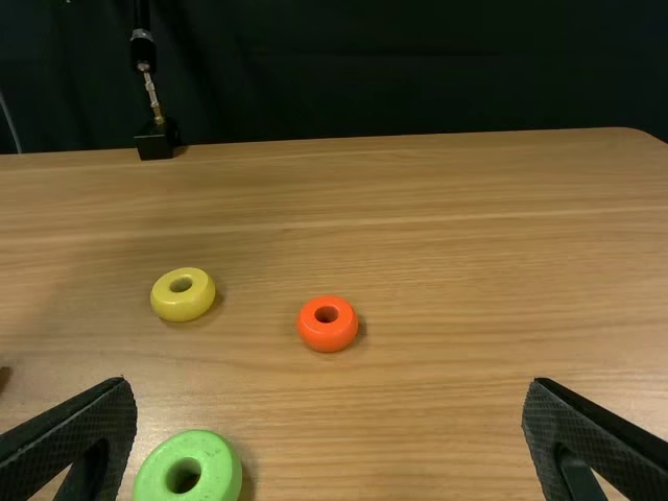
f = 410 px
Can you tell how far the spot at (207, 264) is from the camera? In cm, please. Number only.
37
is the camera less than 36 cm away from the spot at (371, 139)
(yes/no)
No.
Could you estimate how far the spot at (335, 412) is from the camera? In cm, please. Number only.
25
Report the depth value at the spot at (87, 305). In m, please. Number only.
0.33
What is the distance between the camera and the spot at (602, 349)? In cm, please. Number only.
28
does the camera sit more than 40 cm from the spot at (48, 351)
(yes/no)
No.
